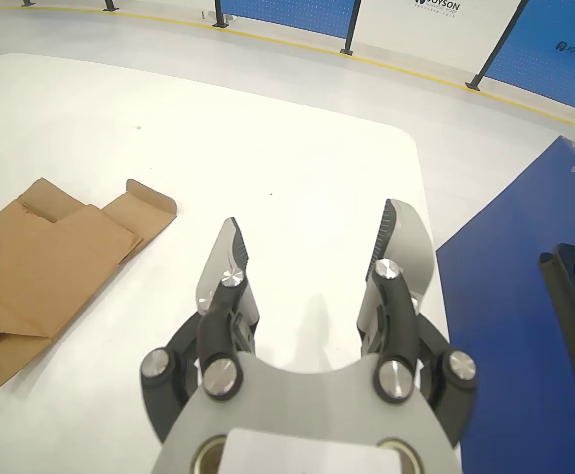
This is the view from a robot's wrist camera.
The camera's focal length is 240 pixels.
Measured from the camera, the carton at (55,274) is 0.237 meters away.
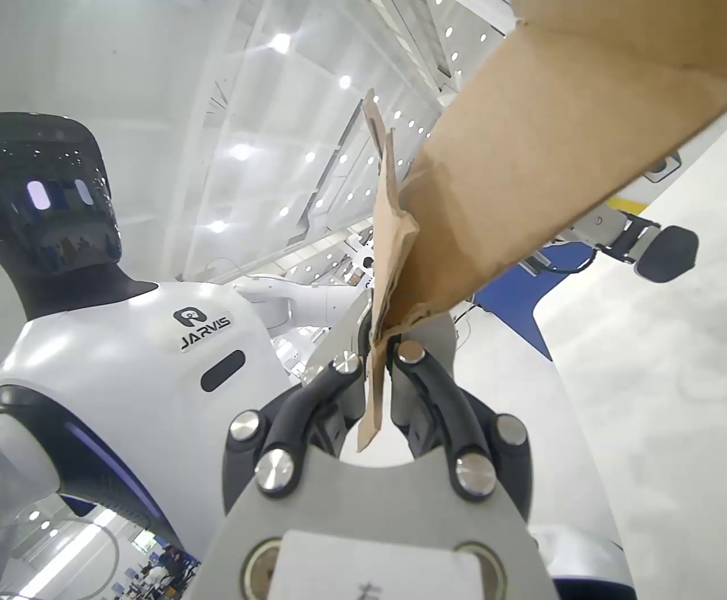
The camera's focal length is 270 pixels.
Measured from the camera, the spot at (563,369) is 0.465 meters away.
